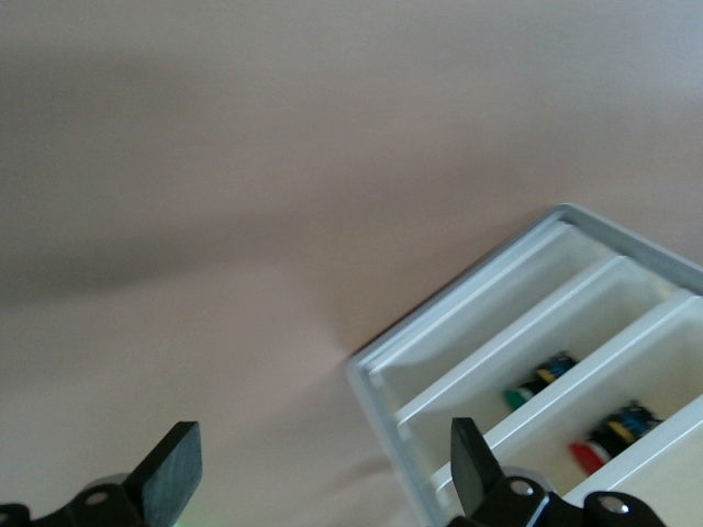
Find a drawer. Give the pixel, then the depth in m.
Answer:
(560, 441), 0.375 m

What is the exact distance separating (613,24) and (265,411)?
48.4 centimetres

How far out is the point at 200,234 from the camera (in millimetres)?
328

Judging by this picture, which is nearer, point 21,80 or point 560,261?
point 21,80

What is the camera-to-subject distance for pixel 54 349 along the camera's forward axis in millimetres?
336

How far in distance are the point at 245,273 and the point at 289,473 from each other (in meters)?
0.303

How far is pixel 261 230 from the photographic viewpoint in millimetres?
344

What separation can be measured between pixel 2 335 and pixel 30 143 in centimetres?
15.3

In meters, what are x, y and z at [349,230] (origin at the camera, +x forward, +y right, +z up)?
(0.372, -0.004, 0.033)

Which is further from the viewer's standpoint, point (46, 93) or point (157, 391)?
point (157, 391)

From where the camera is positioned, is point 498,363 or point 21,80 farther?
point 498,363

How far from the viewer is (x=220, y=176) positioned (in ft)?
1.016

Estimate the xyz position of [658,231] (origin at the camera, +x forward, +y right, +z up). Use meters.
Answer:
(0.508, 0.366, 0.045)

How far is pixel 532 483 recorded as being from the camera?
0.104 metres

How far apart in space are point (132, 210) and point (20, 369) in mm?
166

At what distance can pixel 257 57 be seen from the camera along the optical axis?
278 mm

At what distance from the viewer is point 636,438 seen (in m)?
0.366

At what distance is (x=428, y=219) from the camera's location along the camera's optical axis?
39.3 cm
